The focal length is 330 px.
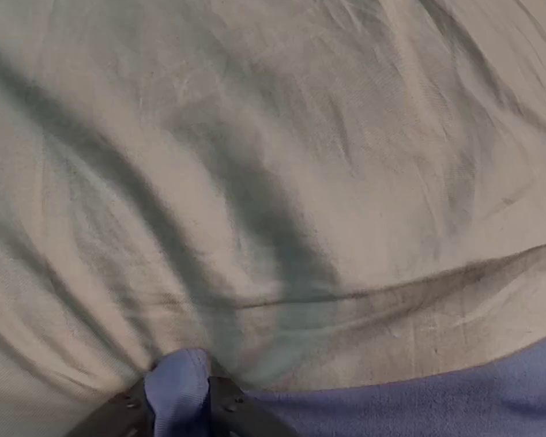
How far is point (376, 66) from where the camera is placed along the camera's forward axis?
0.418ft

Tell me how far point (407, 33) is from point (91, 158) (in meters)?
0.149

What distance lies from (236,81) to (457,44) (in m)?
0.123

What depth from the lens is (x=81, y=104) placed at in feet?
0.321

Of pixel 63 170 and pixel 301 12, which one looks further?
pixel 301 12

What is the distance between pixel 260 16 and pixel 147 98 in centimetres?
5.9

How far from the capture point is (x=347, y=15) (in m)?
0.130

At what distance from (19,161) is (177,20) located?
8.2 cm

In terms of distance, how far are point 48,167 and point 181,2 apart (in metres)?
0.086

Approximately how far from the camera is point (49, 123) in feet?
0.314

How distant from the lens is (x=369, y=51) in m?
0.128

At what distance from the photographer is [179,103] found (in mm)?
109

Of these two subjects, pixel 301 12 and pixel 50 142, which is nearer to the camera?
pixel 50 142

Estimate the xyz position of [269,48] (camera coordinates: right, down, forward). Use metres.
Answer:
(0.001, -0.066, 0.118)

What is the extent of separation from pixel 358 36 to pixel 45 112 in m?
0.130

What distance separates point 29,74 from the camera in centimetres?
9.4

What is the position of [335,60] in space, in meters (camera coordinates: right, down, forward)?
(0.028, -0.063, 0.124)

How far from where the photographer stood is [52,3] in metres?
0.105

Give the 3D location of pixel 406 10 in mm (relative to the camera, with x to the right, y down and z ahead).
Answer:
(74, -105, 141)

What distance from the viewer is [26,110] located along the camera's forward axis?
94 mm
